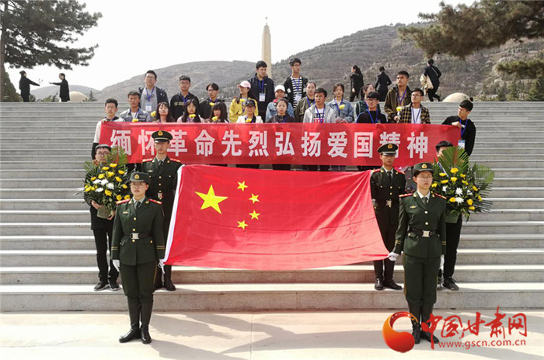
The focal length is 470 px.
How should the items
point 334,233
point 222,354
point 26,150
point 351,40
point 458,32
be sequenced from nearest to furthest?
point 222,354 < point 334,233 < point 26,150 < point 458,32 < point 351,40

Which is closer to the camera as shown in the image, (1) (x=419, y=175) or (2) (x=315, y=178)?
(1) (x=419, y=175)

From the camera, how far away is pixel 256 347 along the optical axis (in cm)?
515

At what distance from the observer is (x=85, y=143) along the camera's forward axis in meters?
11.7

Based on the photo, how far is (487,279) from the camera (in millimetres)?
6742

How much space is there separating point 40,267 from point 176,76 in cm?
5345

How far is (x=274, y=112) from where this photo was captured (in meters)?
8.50

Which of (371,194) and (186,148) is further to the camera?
(186,148)

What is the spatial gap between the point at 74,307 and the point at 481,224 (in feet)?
21.0

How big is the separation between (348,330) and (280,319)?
2.83ft

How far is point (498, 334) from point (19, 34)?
93.5ft

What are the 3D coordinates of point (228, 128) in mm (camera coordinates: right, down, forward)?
(-706, -831, 7504)

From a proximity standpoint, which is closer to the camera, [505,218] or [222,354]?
[222,354]

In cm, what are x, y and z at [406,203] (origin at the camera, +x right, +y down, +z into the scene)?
(154, 27, 534)

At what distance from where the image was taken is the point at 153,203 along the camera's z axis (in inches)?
211

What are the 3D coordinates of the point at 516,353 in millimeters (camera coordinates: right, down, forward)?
(2617, 1860, 5000)

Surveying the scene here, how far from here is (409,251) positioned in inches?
205

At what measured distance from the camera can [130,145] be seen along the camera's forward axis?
7.43 meters

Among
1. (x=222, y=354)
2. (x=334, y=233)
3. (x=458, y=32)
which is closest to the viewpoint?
(x=222, y=354)

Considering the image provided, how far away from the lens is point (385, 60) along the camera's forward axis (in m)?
54.4

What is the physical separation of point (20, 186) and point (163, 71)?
178 feet

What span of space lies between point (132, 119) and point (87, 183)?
6.34 ft

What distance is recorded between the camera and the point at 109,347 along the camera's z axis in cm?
512
